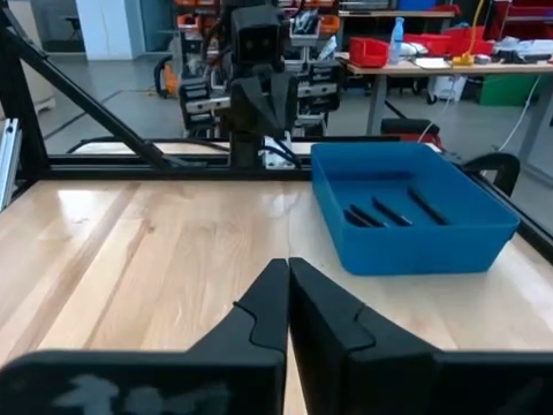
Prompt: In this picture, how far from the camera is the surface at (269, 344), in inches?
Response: Close to 2.4 in.

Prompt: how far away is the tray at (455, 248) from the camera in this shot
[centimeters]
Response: 40.2 cm.

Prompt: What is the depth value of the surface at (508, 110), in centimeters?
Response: Depth: 381.3 cm.

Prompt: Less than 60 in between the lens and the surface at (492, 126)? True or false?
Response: false

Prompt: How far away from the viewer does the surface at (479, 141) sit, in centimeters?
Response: Approximately 304.0 cm.

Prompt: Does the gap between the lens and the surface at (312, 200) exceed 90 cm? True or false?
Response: false

